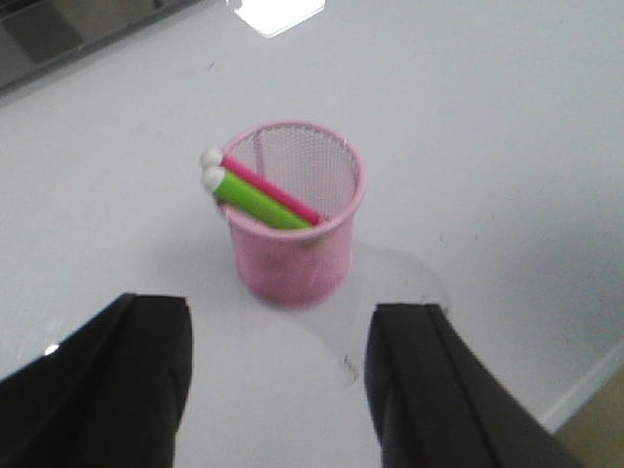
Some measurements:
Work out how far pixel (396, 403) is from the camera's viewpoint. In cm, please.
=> 9.4 centimeters
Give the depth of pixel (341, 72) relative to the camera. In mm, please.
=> 515 millimeters
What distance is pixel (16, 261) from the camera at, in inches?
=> 16.5 inches
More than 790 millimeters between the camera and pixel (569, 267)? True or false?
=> False
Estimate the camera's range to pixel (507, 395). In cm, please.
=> 9.1 centimeters
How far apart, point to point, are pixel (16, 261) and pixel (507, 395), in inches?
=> 16.1 inches
